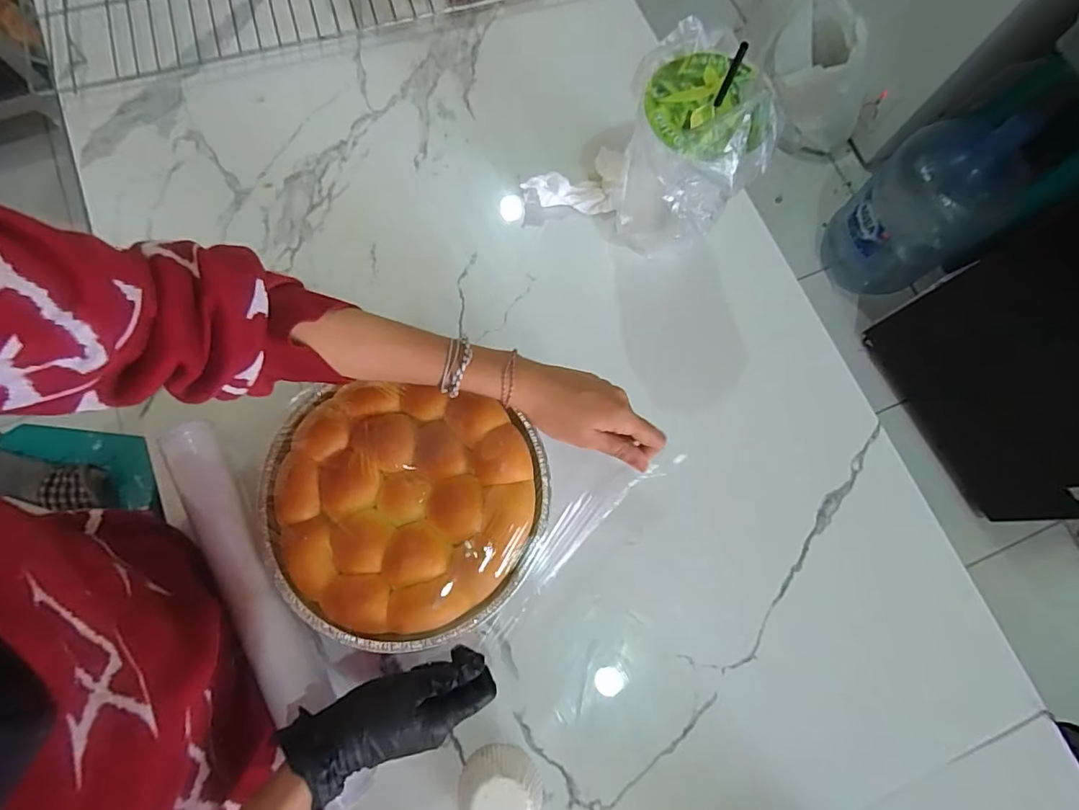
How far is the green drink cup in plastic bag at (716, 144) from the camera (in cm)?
42.2
